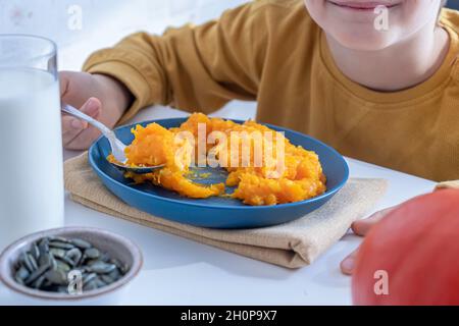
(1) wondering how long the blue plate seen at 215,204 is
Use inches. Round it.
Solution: ~7 in
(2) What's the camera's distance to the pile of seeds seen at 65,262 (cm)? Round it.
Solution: ~69 cm
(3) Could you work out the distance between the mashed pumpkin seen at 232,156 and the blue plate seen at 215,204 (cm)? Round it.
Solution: ~6 cm
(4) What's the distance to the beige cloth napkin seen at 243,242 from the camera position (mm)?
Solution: ~789 mm
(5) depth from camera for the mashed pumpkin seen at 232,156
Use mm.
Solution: ~867 mm
